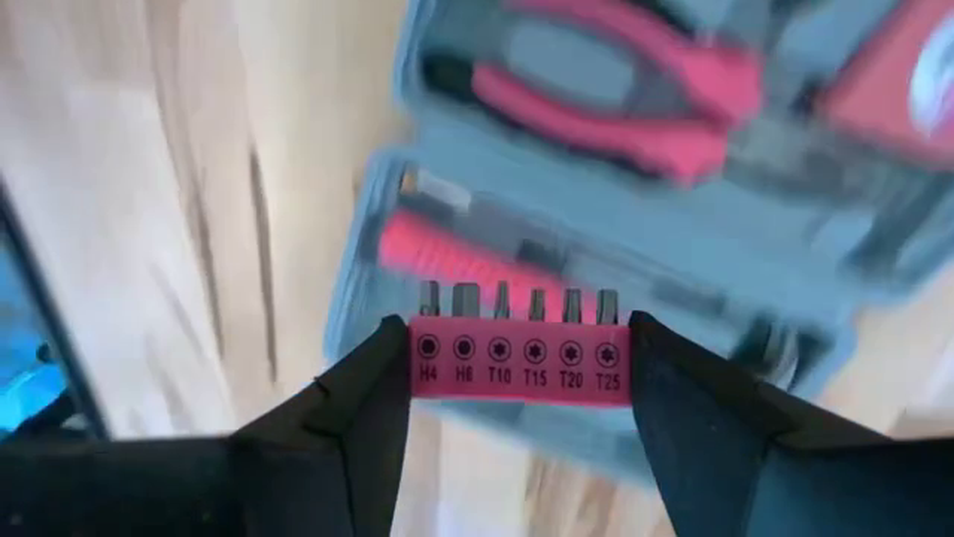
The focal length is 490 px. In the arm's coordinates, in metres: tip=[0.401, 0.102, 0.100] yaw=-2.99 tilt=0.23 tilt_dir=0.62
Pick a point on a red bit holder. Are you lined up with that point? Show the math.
Red bit holder: at (519, 358)
Where the gripper would land: (521, 351)
Error right in the picture ~ 0.000 m
Error up in the picture ~ 0.001 m
Picture right, in the arm's axes = (cos(yaw), sin(yaw)) = (cos(-2.99), sin(-2.99)) = (-0.989, -0.151)
Picture up, in the arm's axes = (-sin(yaw), cos(yaw)) = (0.151, -0.989)
Move = error right * picture right + error up * picture up = 0.000 * (-0.989, -0.151) + 0.001 * (0.151, -0.989) = (0.000, -0.001) m
Goal = tip + move = (0.401, 0.102) + (0.000, -0.001) = (0.401, 0.101) m
Distance to move = sqrt(0.000**2 + (-0.001)**2) = 0.001 m
Lined up (within 0.02 m)? 0.001 < 0.02, so yes
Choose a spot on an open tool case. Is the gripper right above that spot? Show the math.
Open tool case: at (598, 224)
Where the gripper would land: (521, 351)
Error right in the picture ~ 0.020 m
Error up in the picture ~ -0.007 m, ignoring height (the point only appears above the landing spot because of the viewpoint)
Picture right, in the arm's axes = (cos(yaw), sin(yaw)) = (cos(-2.99), sin(-2.99)) = (-0.989, -0.151)
Picture up, in the arm's axes = (-sin(yaw), cos(yaw)) = (0.151, -0.989)
Move = error right * picture right + error up * picture up = 0.020 * (-0.989, -0.151) + (-0.007) * (0.151, -0.989) = (-0.021, 0.004) m
Goal = tip + move = (0.401, 0.102) + (-0.021, 0.004) = (0.380, 0.106) m
Distance to move = sqrt((-0.021)**2 + 0.004**2) = 0.021 m
Lined up (within 0.02 m)? 0.021 >= 0.02, so no
